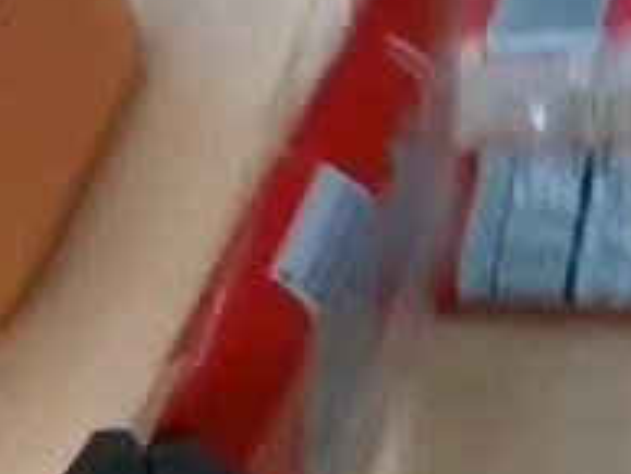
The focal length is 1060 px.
depth of point [279, 204] (mm): 135
range to point [109, 50] (mm): 346
point [488, 181]–point [322, 282] distance (mm): 153
camera range to point [488, 181] (mm): 277
larger camera distance point [609, 429] or point [322, 282]: point [609, 429]
point [505, 371] depth (mm): 263
true distance point [485, 442] to point [109, 50] (mm): 176
